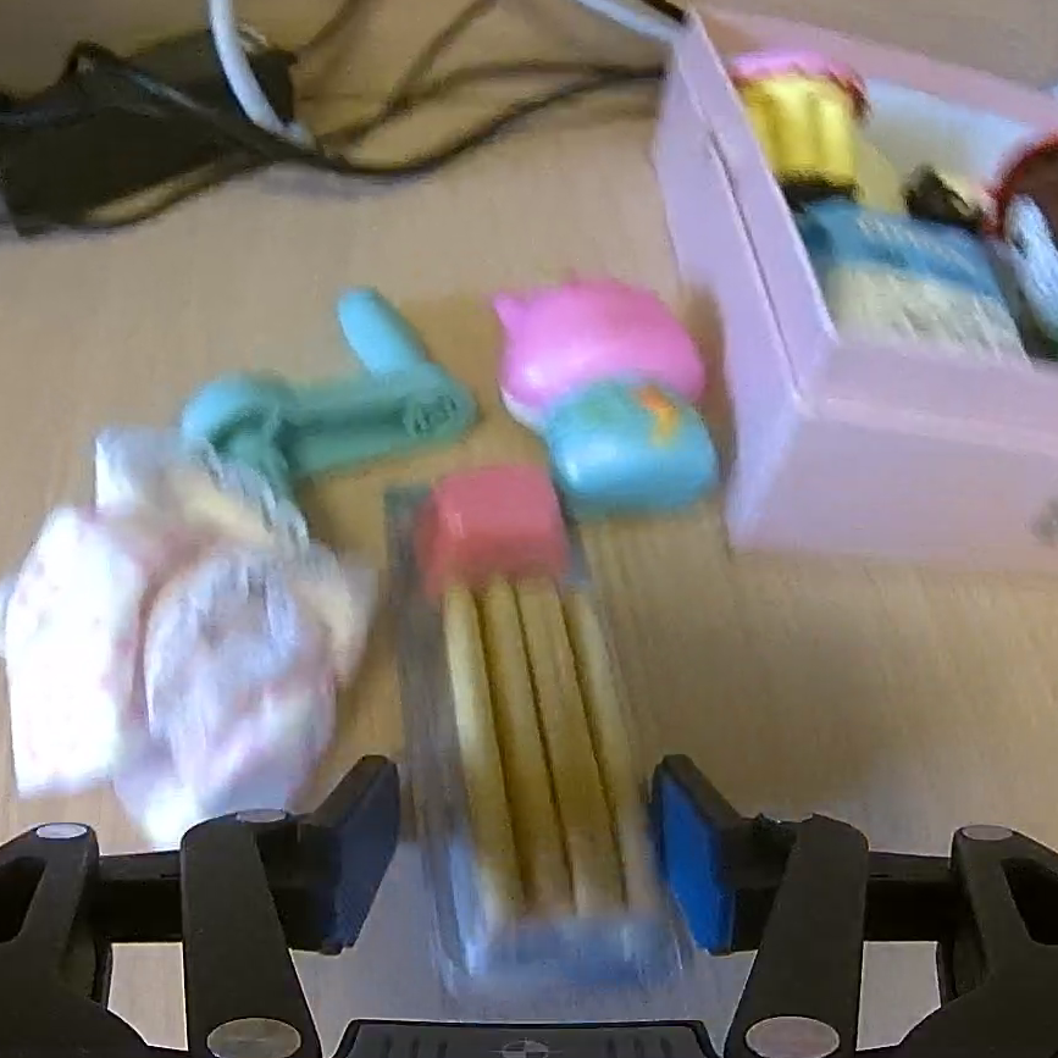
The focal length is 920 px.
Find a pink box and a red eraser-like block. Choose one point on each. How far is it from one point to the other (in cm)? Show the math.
Pink box: pixel (901, 450), depth ~ 18.3 cm
Red eraser-like block: pixel (488, 522), depth ~ 18.1 cm
Offset in the image plane ~ 8.9 cm
Depth offset = 18.3 - 18.1 = 0.2 cm
Straight-line distance = sqrt(offset in the image plane**2 + depth offset**2) = sqrt(8.9**2 + 0.2**2) = 8.9 cm
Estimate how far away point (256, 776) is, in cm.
15.0
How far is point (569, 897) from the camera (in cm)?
12.2
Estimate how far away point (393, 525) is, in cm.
20.5
